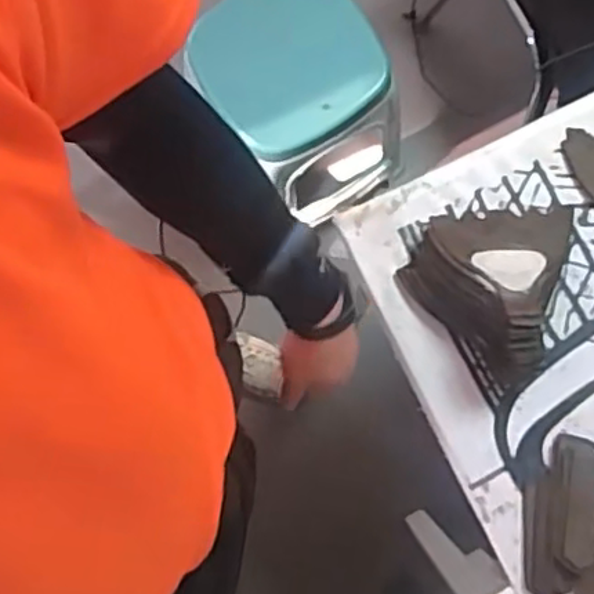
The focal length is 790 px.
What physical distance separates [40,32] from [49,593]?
33.3 centimetres

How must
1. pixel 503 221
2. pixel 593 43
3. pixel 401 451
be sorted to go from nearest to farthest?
1. pixel 503 221
2. pixel 593 43
3. pixel 401 451

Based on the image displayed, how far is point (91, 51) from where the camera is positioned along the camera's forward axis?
0.333 m

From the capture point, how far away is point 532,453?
0.849 m

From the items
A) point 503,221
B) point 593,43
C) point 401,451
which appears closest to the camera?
point 503,221

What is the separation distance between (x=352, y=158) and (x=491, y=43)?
1.229 feet

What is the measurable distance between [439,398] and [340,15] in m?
0.665

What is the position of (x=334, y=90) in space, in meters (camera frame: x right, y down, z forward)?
(0.061, -0.322, 1.207)

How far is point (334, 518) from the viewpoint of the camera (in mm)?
1725

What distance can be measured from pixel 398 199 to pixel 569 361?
0.257 metres

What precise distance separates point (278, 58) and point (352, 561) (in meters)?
1.039

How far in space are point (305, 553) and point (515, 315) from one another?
1.129 meters

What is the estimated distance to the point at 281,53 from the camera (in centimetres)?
121.3

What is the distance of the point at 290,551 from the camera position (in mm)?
1743

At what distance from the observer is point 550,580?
0.829 m

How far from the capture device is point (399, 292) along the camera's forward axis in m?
0.870

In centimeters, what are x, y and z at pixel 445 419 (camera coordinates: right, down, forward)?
(16.0, 12.9, 85.7)

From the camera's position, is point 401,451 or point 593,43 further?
point 401,451

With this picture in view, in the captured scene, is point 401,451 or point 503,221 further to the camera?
point 401,451

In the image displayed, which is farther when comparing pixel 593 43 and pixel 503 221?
pixel 593 43

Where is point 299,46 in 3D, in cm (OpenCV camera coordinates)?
(0.5, -39.5, 121.4)

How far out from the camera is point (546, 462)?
33.32 inches

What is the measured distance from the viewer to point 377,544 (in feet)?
5.472
